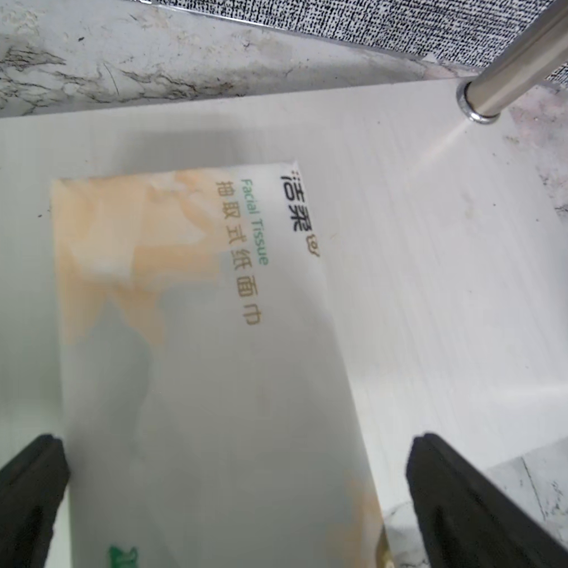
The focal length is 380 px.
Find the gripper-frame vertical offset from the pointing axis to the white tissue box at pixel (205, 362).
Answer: 1.1 cm up
